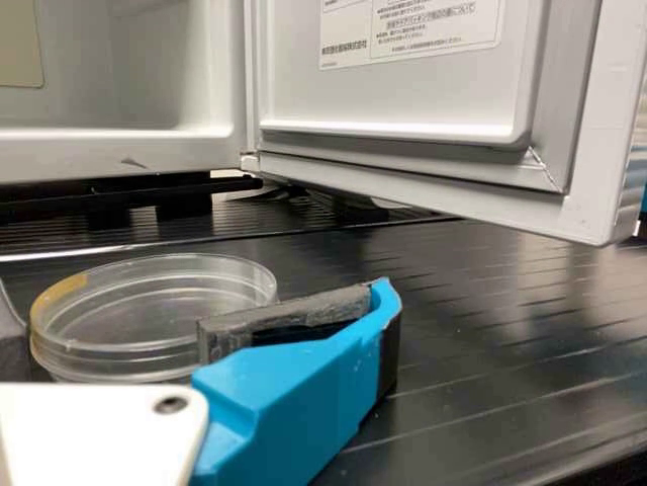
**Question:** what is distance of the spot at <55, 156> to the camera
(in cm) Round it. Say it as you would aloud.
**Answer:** Thirty-five centimetres.

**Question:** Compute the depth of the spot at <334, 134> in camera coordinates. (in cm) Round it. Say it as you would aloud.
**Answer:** Thirty-four centimetres.

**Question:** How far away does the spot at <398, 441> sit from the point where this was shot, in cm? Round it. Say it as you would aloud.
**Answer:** Fourteen centimetres.

